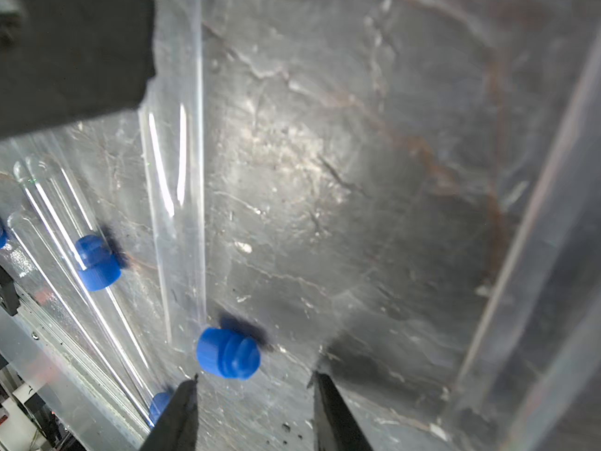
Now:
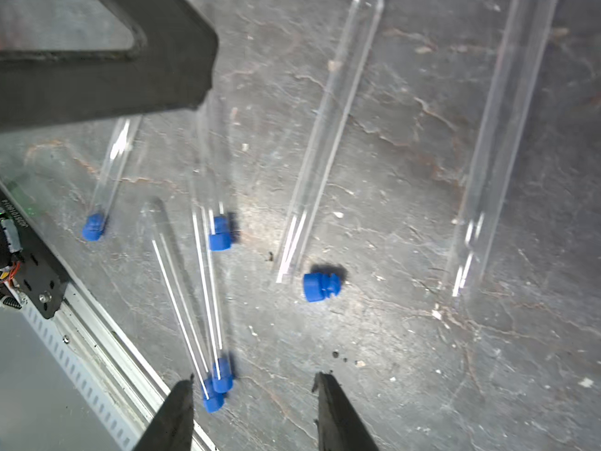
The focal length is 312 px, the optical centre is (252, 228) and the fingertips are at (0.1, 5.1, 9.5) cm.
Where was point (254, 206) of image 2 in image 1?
[128, 221]
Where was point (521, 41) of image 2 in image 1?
out of view
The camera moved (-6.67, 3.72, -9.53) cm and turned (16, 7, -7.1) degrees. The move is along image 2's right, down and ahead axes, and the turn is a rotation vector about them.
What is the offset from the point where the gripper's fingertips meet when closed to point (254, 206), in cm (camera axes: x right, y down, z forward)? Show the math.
In image 1: (128, 221)
Lens distortion: small
With the camera's turn undone = (128, 221) rotated by (-16, -7, 7.1) degrees = (73, 293)
Disparity in x = 73 − 254 = -181 px
Pixels from centre = 73 − 252 = -179 px
Depth = (focal length × move right − pixels from centre × move ahead) ÷ disparity = (312 × (-6.67) − (-179) × (-9.53)) ÷ (-181) = (-2081.04 − 1705.87) ÷ (-181) = -3786.91 ÷ (-181) = 20.9 cm
Right of the camera ≈ 0.2 cm
Down from the camera ≈ -1.3 cm
Offset = (right, down, depth) − fingertips = (0.2, -1.3, 20.9) − (0.1, 5.1, 9.5) = (0.1, -6.4, 11.4) cm
Would the fingertips close on that exact spot? no
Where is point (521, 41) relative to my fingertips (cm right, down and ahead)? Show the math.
In image 1: out of view, so can't triangulate
Depth ≈ 13.3 cm
Right of the camera ≈ 11.5 cm
Down from the camera ≈ -7.4 cm
Offset = (right, down, depth) − fingertips = (11.5, -7.4, 13.3) − (0.1, 5.1, 9.5) = (11.4, -12.5, 3.8) cm
Would the fingertips close on that exact spot? no
